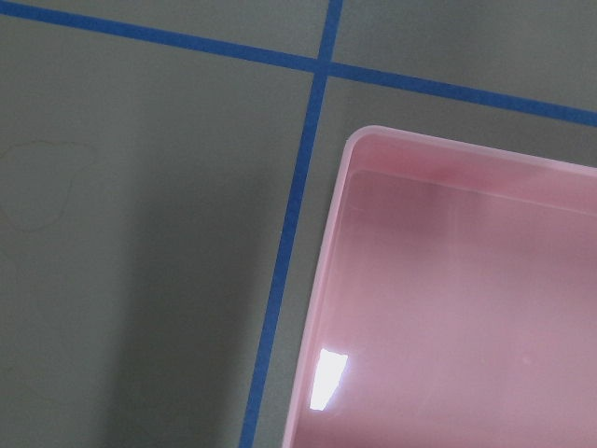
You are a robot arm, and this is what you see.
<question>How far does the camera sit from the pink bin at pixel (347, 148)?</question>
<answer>roughly 21.3 centimeters</answer>
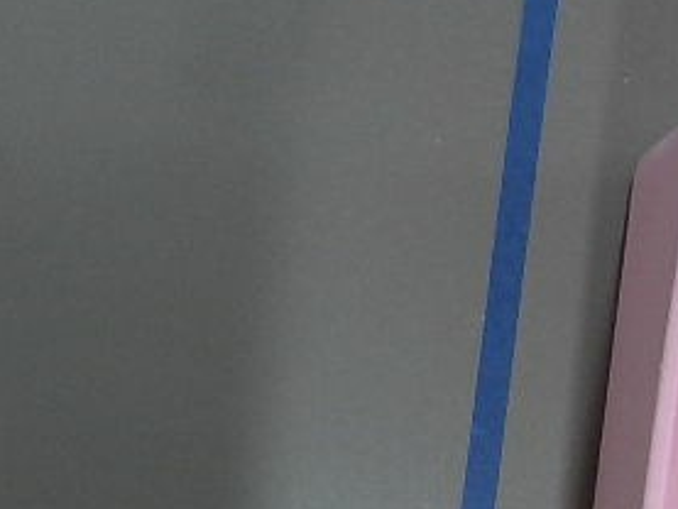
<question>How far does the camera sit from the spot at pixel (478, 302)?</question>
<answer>roughly 33.4 centimeters</answer>
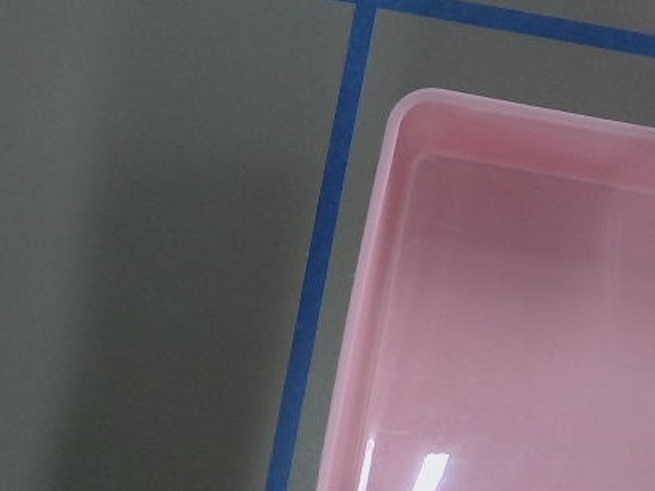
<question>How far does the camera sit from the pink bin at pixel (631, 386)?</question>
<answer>roughly 32.5 centimeters</answer>
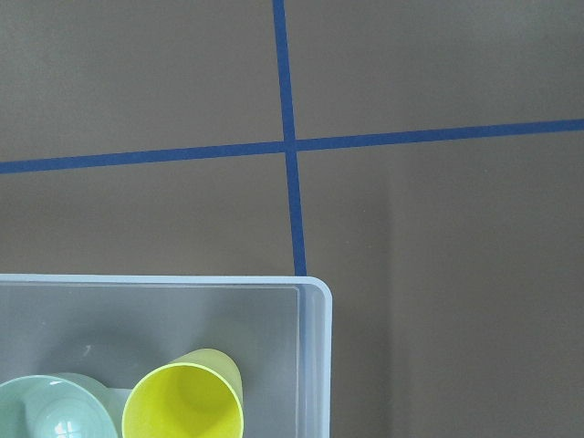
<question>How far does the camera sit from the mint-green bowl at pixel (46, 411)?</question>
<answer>roughly 35.0 centimeters</answer>
